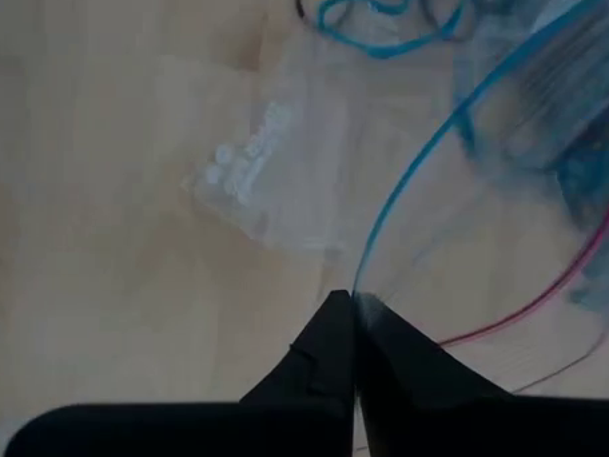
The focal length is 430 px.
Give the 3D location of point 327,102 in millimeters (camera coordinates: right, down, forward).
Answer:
(10, -56, 195)

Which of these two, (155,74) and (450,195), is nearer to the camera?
(155,74)

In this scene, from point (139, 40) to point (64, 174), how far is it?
0.063 m

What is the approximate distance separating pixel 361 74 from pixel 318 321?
0.146 meters

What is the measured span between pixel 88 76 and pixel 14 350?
11.7 centimetres

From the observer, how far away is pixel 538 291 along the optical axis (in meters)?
0.224

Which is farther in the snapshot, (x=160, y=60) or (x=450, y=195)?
(x=450, y=195)

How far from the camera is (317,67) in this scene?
19.3 centimetres

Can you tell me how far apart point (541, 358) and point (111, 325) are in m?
0.215

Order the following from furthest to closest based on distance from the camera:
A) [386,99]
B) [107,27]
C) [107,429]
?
[386,99] → [107,27] → [107,429]

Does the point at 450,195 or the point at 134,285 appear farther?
the point at 450,195

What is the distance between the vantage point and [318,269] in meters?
0.200

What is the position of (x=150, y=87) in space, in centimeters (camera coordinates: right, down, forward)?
(-6.4, -5.8, 18.0)

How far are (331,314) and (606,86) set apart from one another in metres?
0.221

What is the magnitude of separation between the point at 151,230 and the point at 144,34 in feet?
0.265

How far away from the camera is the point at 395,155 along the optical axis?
203 mm

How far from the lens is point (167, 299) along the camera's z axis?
0.188 meters

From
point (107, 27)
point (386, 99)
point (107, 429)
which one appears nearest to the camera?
point (107, 429)

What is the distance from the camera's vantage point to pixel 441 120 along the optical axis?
20.6 centimetres

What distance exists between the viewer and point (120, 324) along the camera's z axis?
0.185m

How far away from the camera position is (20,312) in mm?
177

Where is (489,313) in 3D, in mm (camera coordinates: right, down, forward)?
(94, 43, 220)

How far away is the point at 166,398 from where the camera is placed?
192 mm
